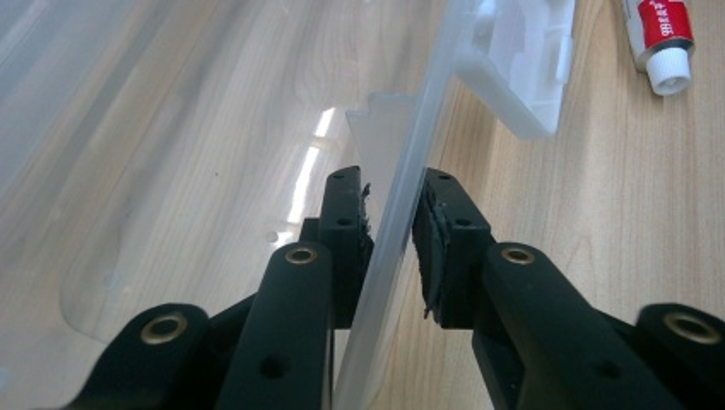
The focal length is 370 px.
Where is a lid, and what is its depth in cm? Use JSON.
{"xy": [667, 64], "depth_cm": 17.1}
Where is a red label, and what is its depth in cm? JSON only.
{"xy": [662, 29], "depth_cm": 17.4}
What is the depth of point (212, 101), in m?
0.226
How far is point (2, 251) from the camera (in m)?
0.212
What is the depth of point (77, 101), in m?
0.244
